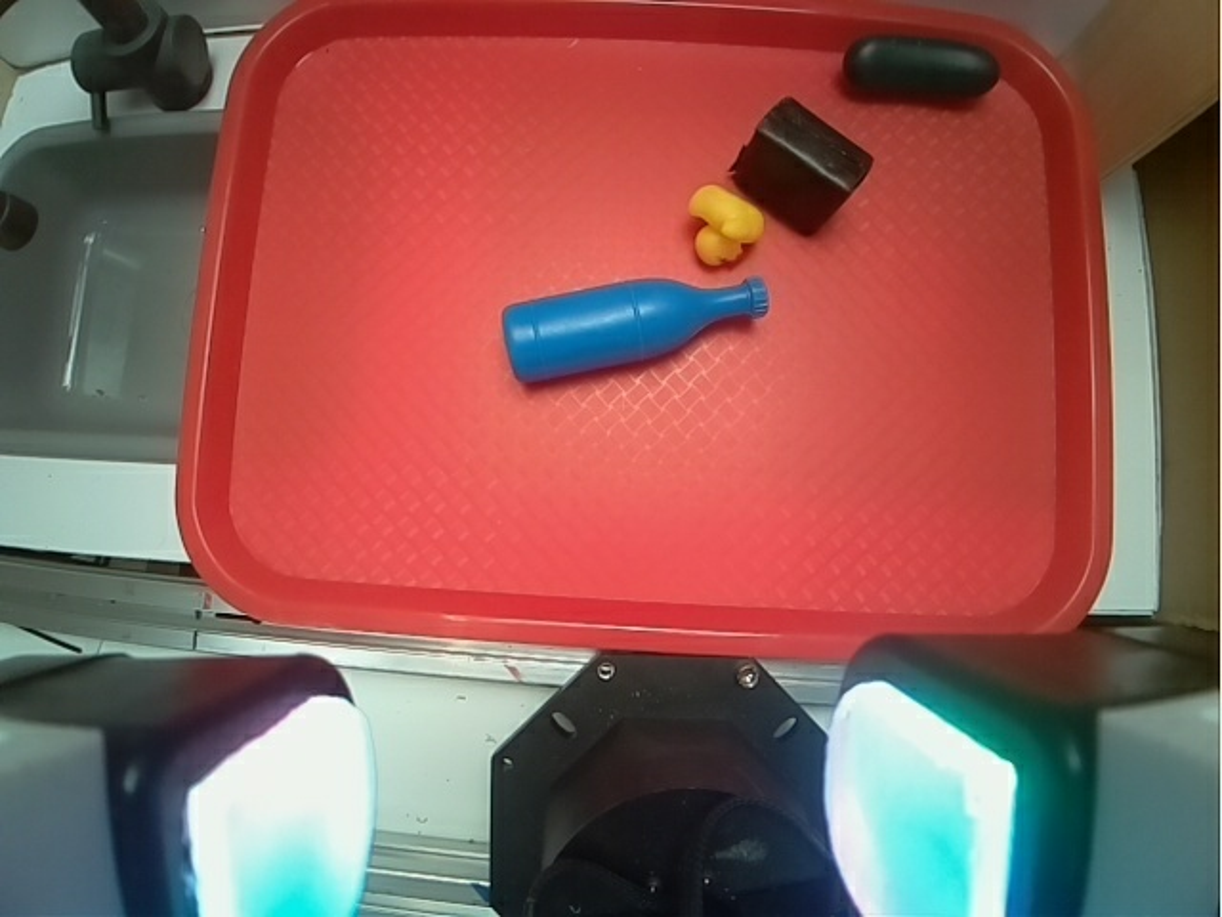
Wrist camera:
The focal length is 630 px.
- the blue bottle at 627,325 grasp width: 1.5 in
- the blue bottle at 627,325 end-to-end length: 4.9 in
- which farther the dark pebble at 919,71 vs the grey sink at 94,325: The grey sink
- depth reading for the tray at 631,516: 12.0 in
